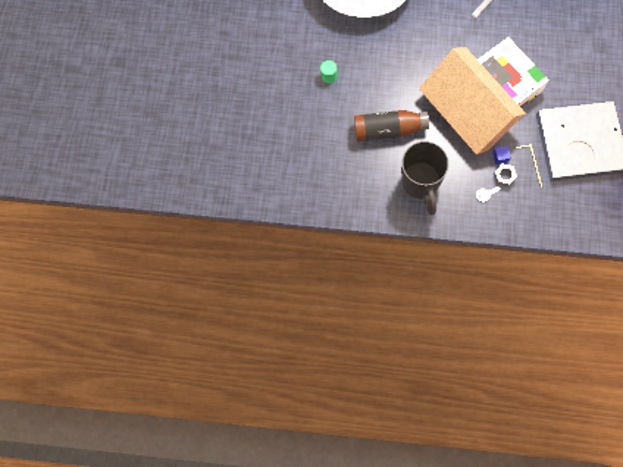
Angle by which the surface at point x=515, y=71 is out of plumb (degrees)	90 deg
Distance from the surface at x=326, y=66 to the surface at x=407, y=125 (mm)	175 millimeters
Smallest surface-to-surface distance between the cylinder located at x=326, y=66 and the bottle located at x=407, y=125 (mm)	82 millimeters
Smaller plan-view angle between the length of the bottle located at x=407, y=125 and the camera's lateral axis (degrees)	6 deg
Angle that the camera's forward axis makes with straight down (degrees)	14 deg
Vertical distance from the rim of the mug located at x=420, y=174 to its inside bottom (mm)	85 millimeters
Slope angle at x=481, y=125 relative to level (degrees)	45 deg
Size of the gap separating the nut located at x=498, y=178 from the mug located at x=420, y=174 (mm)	90 millimeters
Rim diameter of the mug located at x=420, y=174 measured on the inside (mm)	68 millimeters
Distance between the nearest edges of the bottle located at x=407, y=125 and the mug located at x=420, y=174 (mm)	43 millimeters
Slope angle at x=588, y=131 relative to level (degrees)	0 deg
